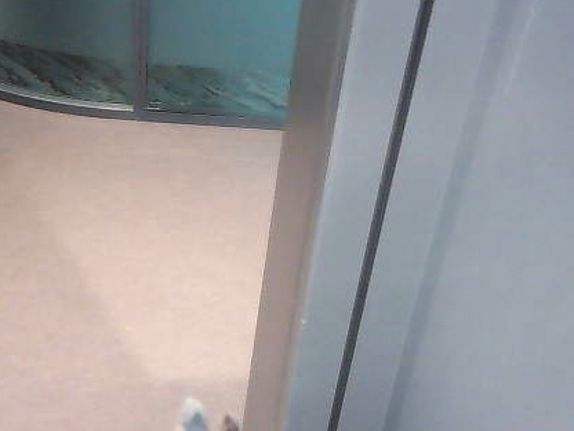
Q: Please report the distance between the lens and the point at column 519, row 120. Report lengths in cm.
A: roughly 24.8 cm
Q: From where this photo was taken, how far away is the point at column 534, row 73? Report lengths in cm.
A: roughly 23.9 cm
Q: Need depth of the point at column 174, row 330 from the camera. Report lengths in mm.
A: roughly 1464 mm
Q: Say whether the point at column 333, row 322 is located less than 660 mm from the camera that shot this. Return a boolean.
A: true
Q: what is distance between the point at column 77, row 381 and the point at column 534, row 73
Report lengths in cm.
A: roughly 123.4 cm
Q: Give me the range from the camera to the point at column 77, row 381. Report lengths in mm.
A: roughly 1287 mm
